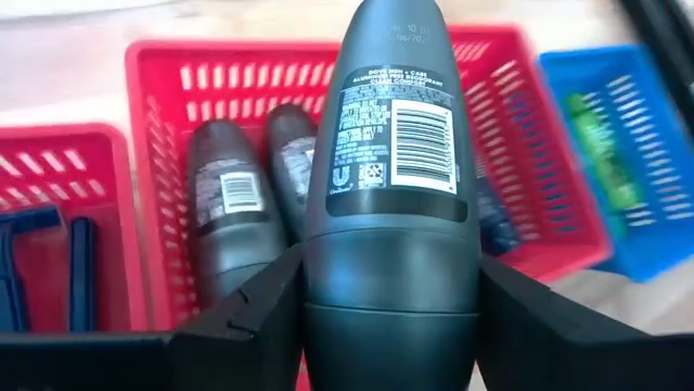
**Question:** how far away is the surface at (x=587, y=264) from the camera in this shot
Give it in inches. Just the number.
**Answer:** 8.2

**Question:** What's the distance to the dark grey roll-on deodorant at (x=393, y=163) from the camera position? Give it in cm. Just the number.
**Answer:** 7.9

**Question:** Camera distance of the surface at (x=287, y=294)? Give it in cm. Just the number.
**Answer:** 7.5

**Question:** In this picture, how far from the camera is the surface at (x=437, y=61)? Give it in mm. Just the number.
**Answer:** 91

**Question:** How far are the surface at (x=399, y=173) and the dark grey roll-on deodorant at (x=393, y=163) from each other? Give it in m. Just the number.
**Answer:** 0.003

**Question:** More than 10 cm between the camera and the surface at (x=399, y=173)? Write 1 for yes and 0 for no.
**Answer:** 0

